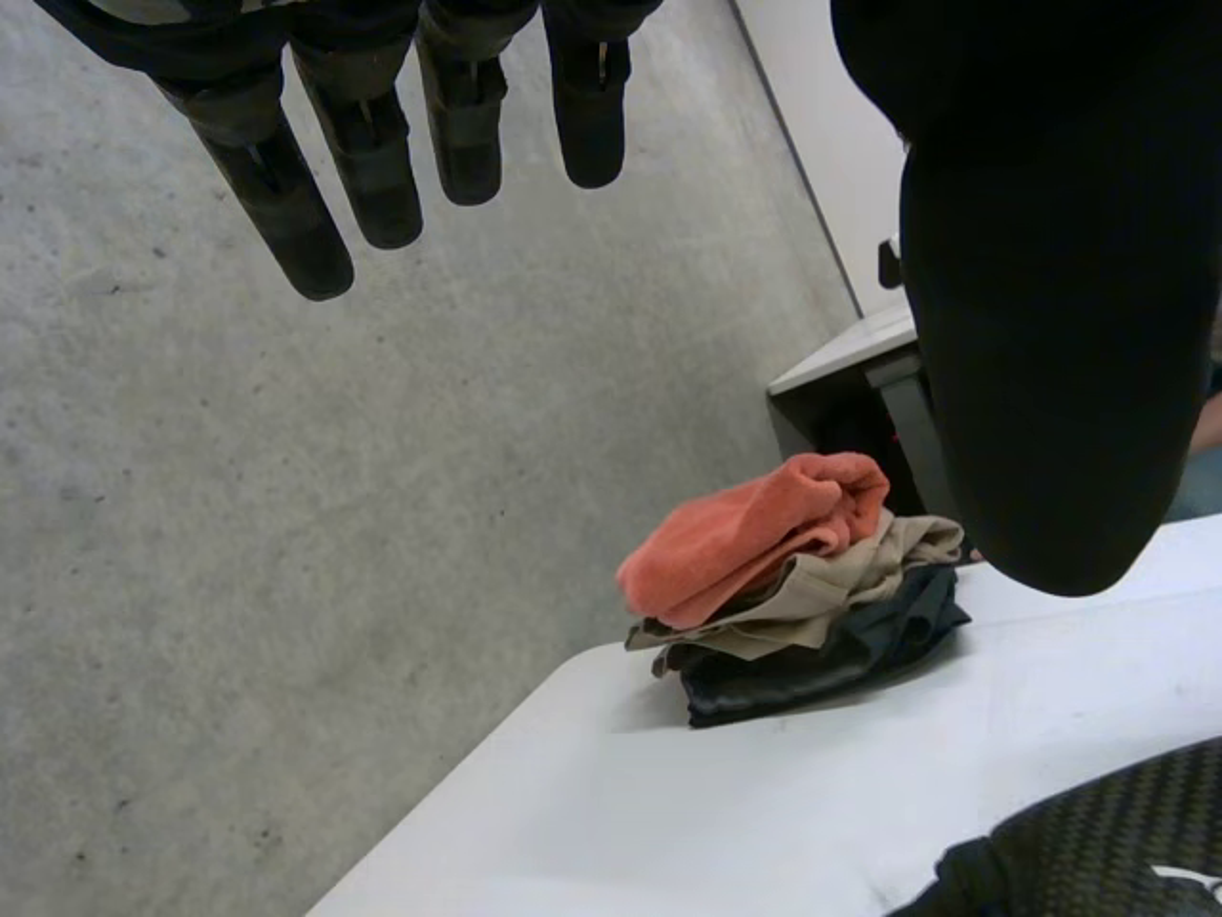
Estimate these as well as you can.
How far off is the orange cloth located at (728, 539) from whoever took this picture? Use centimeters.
I'd say 58.6 centimeters.
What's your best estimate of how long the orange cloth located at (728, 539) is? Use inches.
9.4 inches, roughly.
